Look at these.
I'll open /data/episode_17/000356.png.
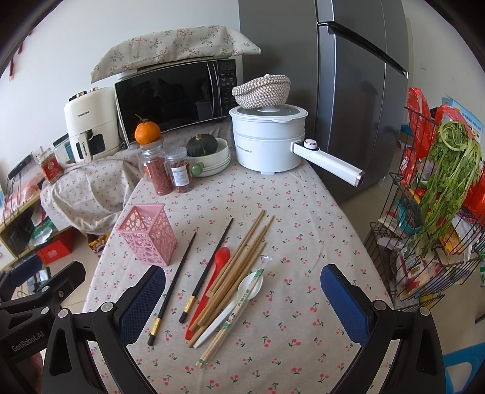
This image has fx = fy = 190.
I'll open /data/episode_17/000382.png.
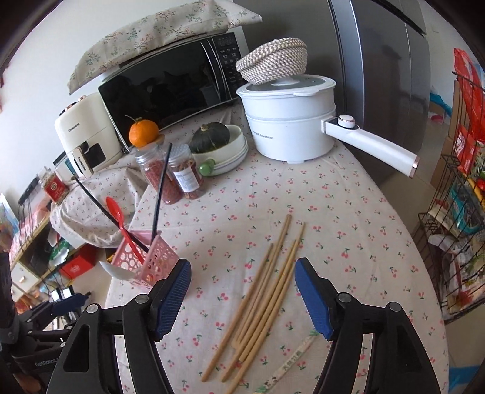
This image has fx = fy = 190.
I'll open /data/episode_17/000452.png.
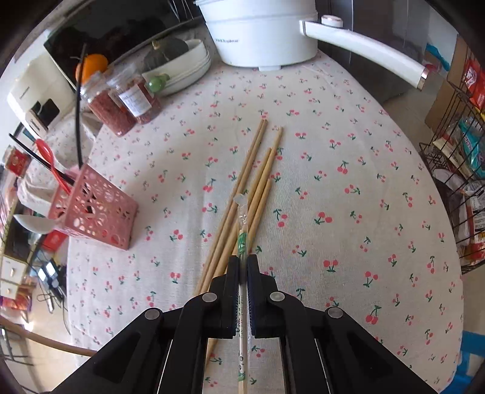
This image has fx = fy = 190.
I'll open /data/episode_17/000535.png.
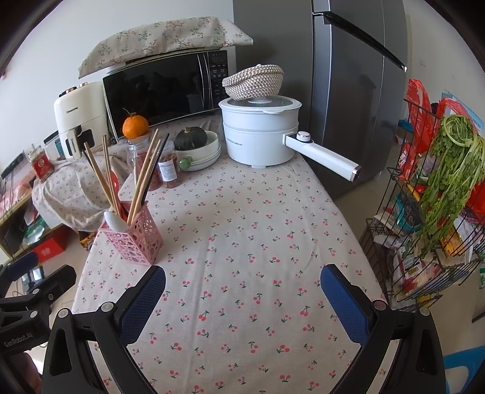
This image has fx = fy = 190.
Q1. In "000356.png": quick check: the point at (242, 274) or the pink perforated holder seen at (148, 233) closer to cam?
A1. the pink perforated holder seen at (148, 233)

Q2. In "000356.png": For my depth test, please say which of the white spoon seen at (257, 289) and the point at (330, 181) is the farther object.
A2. the point at (330, 181)

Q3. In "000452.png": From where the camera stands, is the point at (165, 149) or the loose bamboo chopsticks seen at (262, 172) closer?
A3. the loose bamboo chopsticks seen at (262, 172)

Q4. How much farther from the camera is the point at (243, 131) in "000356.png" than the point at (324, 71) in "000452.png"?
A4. 227mm

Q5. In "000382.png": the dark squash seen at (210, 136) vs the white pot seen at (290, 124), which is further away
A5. the dark squash

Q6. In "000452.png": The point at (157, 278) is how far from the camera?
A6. ~177mm

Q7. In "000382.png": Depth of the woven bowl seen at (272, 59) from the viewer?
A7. ~274mm

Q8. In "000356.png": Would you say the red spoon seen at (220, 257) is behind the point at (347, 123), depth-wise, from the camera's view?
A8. nope

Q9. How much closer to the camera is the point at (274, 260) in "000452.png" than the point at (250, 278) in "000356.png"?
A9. 132mm

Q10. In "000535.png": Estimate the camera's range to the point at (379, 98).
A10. ~558mm

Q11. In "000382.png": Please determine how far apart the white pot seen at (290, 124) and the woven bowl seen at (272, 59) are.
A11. ~147mm

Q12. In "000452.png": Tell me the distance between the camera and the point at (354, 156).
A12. ~181mm

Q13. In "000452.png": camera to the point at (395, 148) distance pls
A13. ~171mm

